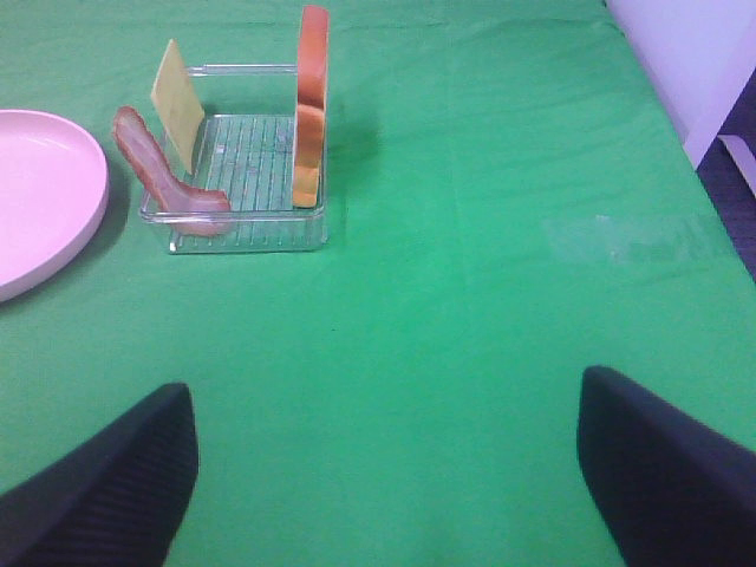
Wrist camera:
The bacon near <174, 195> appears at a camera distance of 448 millimeters.
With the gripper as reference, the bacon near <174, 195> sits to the left.
